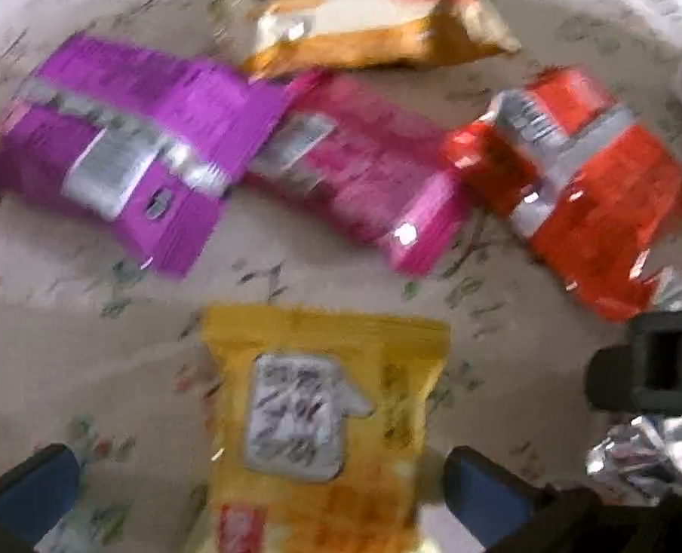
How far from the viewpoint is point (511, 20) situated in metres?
0.290

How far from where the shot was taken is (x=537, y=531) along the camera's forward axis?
80mm

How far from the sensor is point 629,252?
0.172 m

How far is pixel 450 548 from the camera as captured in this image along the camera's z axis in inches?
5.45

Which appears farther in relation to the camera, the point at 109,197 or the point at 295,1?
the point at 295,1

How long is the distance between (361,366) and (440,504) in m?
0.044

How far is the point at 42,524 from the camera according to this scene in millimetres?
103

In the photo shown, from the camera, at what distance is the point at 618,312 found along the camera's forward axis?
177mm

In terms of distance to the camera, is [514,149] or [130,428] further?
[514,149]

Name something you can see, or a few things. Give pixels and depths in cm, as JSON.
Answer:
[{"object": "purple packet", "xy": [116, 151], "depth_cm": 16.1}, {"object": "yellow packet", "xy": [320, 451], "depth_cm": 13.3}, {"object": "pink packet", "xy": [357, 174], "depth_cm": 18.5}, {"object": "orange packet", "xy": [373, 19], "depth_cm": 19.8}]

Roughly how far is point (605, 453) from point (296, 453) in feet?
0.311

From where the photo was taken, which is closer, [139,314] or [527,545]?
[527,545]

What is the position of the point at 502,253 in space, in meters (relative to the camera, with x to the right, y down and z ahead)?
(0.057, -0.009, 0.191)

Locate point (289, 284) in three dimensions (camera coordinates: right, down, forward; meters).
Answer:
(-0.016, 0.002, 0.174)

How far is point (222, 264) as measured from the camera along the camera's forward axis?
17.5cm

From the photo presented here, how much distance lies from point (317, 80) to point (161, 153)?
0.077 meters

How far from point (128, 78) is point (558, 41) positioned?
0.235 metres

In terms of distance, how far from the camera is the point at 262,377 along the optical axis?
0.142 m
